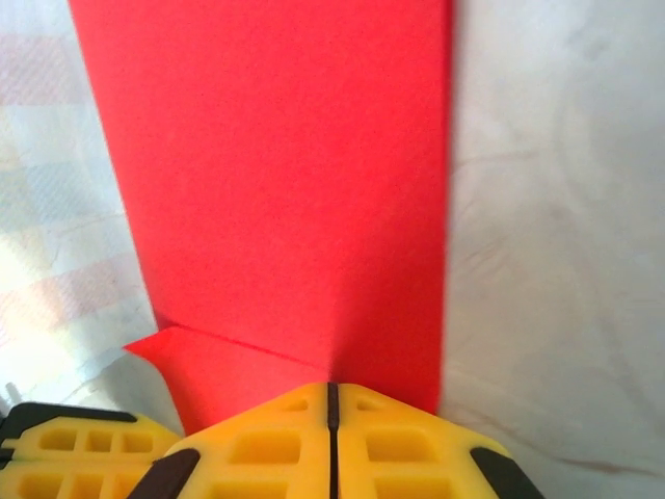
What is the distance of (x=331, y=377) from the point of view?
94 millimetres

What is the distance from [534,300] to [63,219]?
167 millimetres

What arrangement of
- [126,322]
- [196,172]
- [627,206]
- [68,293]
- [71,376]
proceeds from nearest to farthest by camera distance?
[627,206], [196,172], [126,322], [68,293], [71,376]

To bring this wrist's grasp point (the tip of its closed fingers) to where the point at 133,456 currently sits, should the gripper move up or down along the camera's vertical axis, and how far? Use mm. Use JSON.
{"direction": "down", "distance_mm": 33}

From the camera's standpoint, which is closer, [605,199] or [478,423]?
[605,199]

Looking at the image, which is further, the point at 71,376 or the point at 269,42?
the point at 71,376

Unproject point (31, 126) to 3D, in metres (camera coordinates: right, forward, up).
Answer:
(-0.109, 0.149, 0.046)

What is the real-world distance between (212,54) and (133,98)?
3.2 centimetres

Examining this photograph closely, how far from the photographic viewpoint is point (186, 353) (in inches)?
5.06

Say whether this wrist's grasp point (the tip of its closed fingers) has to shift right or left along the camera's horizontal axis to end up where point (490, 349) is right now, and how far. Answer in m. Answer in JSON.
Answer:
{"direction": "right", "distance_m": 0.026}

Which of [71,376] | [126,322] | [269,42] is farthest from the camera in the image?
[71,376]

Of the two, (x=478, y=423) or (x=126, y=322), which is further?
(x=126, y=322)

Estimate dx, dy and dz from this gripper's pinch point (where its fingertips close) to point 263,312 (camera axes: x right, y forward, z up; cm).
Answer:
(-1.7, 0.7, 2.0)

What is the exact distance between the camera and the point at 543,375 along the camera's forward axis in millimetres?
64

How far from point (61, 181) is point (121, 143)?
54mm

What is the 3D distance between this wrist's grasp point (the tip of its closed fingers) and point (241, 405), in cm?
4.0

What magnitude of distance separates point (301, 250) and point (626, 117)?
58mm

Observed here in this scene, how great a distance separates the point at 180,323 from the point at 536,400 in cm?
10.0

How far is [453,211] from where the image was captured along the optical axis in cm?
6.5

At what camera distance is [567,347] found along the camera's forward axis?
61 millimetres

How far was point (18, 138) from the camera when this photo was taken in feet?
0.526

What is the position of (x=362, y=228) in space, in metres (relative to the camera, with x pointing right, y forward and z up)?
(0.006, 0.075, 0.004)

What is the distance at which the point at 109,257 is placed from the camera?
0.144 meters

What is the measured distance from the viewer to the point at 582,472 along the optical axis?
65 mm

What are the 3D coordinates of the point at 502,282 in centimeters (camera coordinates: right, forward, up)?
(2.7, 6.4, -0.5)

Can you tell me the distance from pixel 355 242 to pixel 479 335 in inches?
1.06

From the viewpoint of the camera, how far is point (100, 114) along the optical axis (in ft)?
0.375
